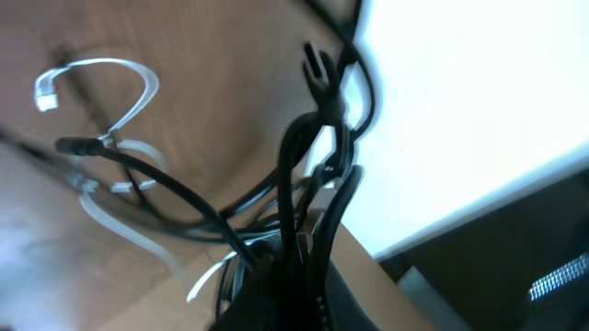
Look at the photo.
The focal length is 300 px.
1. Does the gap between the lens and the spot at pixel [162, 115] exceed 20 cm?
Yes.
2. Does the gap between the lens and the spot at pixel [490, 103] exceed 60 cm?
No.
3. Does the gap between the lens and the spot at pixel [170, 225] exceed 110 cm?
No.
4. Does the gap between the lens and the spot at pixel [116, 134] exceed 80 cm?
No.
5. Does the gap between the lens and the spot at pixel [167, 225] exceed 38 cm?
Yes.
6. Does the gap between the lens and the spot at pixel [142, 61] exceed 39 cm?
No.
